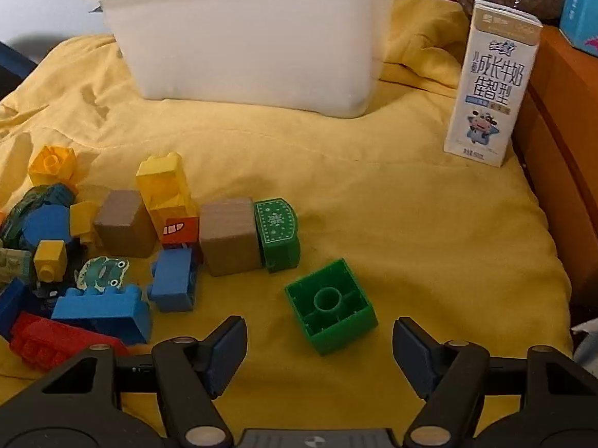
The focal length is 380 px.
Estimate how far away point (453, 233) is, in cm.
21.1
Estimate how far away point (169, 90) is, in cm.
33.1
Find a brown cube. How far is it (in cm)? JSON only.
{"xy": [229, 240], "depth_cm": 18.6}
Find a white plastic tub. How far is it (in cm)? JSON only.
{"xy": [272, 14], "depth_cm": 24.0}
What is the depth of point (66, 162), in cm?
24.6
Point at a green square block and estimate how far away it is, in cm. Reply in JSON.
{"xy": [332, 308], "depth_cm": 16.0}
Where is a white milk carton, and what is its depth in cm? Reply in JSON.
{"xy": [503, 39], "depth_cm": 20.9}
